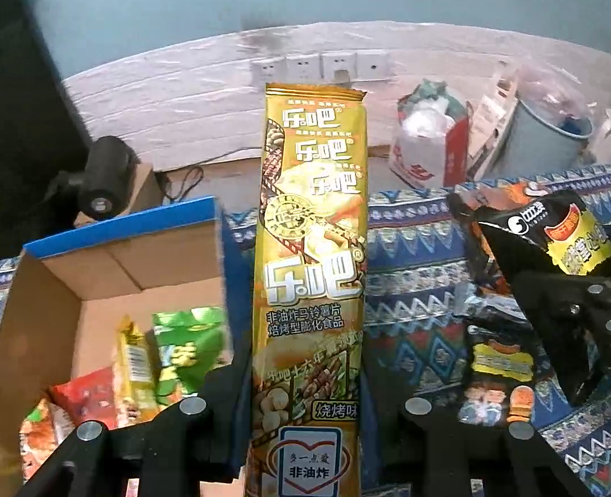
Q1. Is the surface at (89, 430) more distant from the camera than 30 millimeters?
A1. yes

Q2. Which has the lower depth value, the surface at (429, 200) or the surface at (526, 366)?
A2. surface at (526, 366)

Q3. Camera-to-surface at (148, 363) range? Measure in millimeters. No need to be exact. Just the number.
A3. 264

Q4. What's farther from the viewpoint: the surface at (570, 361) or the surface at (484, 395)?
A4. surface at (484, 395)

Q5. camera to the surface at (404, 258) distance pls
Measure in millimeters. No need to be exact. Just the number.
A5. 358

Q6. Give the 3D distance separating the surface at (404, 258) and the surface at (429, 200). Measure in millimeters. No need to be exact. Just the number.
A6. 79

